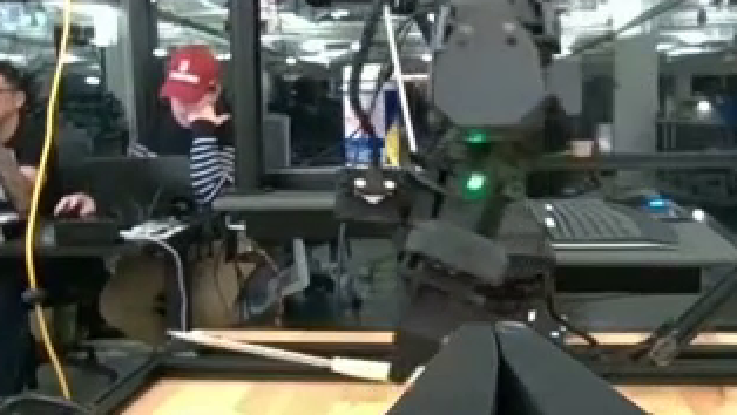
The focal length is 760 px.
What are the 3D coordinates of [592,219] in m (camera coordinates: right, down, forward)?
(0.411, 0.022, 1.362)

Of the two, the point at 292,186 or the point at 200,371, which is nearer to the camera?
the point at 200,371

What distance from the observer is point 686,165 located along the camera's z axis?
3485 mm

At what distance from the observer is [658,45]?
11.633ft

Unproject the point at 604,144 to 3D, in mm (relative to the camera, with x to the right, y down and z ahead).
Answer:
(1137, -304, 3582)

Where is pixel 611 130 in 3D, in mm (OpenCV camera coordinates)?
(1171, -371, 3579)

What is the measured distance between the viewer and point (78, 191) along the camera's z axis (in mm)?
2809

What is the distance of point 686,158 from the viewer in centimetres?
348.4

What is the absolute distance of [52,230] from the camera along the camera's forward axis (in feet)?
7.797

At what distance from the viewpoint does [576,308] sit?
1108 millimetres

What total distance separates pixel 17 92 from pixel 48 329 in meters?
0.985

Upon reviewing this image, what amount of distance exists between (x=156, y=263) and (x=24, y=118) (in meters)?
0.955

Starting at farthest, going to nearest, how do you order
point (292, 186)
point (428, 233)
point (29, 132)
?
point (29, 132) → point (292, 186) → point (428, 233)

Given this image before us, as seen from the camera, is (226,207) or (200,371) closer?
(200,371)

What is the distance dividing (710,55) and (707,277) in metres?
2.822

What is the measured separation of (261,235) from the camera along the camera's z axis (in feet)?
4.157

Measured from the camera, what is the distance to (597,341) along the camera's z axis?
2.734ft

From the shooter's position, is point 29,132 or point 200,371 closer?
point 200,371

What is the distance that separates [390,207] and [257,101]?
872 millimetres

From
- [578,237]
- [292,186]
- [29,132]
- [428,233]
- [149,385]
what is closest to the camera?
[428,233]

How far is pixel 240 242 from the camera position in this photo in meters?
1.340

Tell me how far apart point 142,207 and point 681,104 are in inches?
98.01

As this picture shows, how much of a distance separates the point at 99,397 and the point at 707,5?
3530 millimetres
